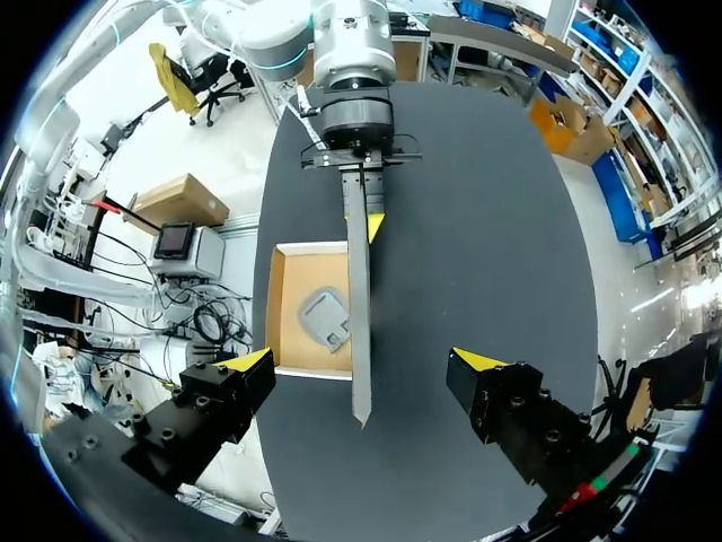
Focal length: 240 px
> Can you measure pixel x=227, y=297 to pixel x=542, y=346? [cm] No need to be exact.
around 124 centimetres
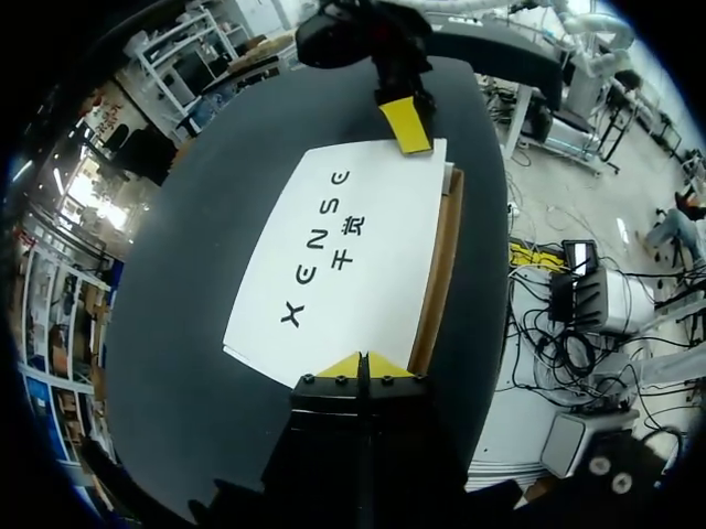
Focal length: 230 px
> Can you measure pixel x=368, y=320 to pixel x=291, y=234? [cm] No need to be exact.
around 9 centimetres
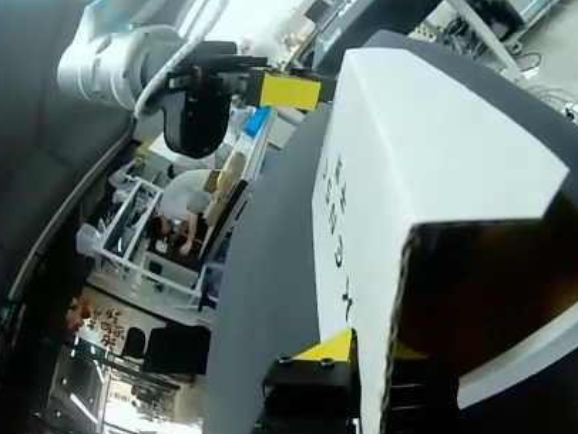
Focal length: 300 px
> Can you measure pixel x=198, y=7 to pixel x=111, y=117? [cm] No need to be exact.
around 202 centimetres
